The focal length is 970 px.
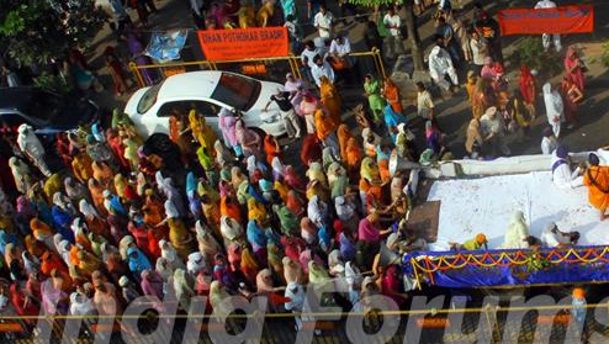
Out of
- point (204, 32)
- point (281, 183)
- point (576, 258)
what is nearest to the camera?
point (576, 258)

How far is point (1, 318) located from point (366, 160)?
609 cm

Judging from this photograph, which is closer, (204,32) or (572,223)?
(572,223)

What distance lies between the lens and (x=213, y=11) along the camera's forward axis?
22235mm

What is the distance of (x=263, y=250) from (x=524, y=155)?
4540 mm

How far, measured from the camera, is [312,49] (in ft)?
64.1

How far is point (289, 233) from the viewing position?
15.1 m

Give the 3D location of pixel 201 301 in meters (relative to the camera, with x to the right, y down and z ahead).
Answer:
(-1.51, 1.90, 14.24)

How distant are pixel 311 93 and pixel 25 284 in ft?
20.6

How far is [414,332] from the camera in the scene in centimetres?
1390

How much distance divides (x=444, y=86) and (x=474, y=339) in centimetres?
692

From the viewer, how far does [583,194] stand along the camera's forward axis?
14.2 meters

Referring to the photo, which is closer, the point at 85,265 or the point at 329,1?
the point at 85,265

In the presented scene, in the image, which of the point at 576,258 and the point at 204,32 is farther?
the point at 204,32

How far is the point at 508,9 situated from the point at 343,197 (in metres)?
8.48

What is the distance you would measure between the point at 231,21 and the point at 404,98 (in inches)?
185

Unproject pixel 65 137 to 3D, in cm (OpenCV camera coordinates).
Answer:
(-468, -68, 1921)

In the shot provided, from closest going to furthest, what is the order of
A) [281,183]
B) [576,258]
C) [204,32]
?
[576,258]
[281,183]
[204,32]

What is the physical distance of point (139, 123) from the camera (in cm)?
1908

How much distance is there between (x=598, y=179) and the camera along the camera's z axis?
533 inches

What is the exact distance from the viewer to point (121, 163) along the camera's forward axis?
18.3 m

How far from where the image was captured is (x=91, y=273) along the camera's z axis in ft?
49.8

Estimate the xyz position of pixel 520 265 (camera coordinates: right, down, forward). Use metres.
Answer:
(2.97, 1.29, 13.23)
